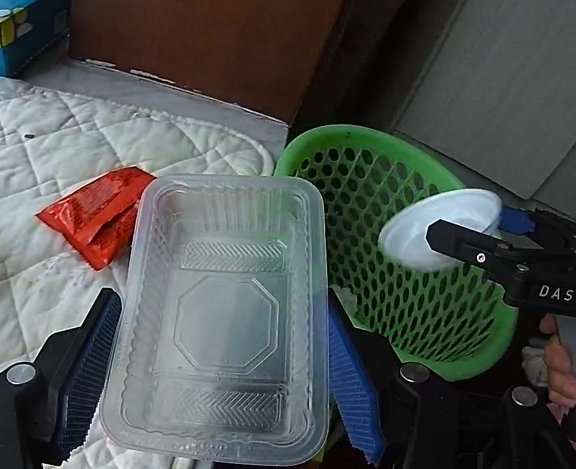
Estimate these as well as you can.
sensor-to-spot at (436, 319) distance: 0.438 m
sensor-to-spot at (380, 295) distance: 0.534 m
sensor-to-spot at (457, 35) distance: 0.558 m
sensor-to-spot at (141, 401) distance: 0.114 m
